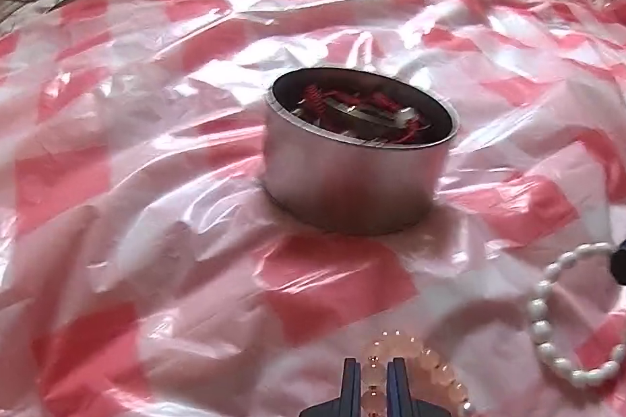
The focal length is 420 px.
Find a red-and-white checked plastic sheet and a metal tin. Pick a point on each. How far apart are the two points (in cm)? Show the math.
Red-and-white checked plastic sheet: at (76, 304), depth ≈ 14.2 cm
Metal tin: at (342, 185), depth ≈ 18.0 cm
Difference in the image plane ≈ 12.2 cm
Depth difference = 18.0 - 14.2 = 3.8 cm
Straight-line distance = sqrt(difference in the image plane^2 + depth difference^2) = sqrt(12.2^2 + 3.8^2) = 12.8 cm
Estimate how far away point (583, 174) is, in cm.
22.6
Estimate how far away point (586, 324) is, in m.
0.178
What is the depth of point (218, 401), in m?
0.138
